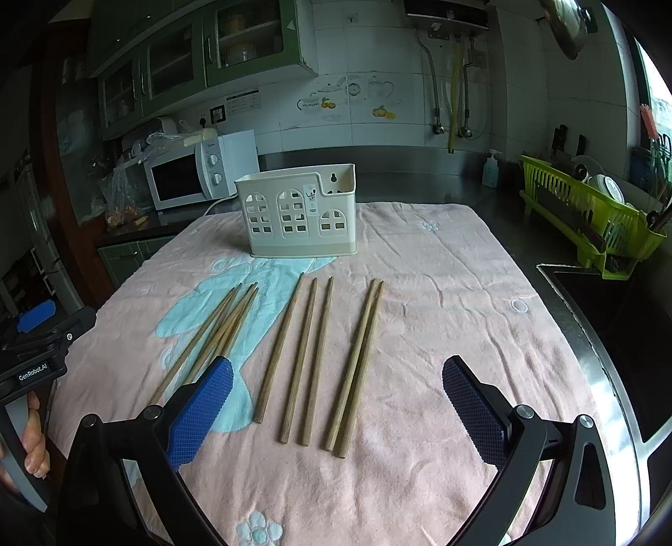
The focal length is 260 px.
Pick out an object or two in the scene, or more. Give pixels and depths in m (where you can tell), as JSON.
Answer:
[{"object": "green dish rack", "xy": [588, 219]}, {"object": "white microwave", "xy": [198, 172], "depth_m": 0.808}, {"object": "cream utensil holder", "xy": [300, 212], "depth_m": 0.395}, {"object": "sink", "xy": [609, 336]}, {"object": "pink towel", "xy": [441, 336], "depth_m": 0.274}]

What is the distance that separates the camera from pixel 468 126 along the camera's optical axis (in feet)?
2.91

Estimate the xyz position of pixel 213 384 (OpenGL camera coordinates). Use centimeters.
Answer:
(-5.0, -4.0, -9.2)

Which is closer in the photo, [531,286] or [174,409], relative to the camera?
[174,409]

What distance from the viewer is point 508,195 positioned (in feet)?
2.58

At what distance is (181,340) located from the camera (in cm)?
29.8

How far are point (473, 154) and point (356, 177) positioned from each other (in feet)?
1.89

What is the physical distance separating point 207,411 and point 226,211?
2.612 ft

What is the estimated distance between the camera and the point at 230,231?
573 mm

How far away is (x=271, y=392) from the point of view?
23.6cm

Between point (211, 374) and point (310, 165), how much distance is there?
1176 millimetres

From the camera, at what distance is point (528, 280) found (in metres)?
0.37

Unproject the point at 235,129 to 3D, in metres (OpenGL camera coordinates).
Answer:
(-0.486, 0.762, -1.032)

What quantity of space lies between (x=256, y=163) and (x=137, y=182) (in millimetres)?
658

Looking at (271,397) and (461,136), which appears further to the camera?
(461,136)

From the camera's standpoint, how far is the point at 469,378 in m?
0.08

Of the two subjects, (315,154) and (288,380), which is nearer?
(288,380)

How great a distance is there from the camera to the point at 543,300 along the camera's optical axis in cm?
32.2
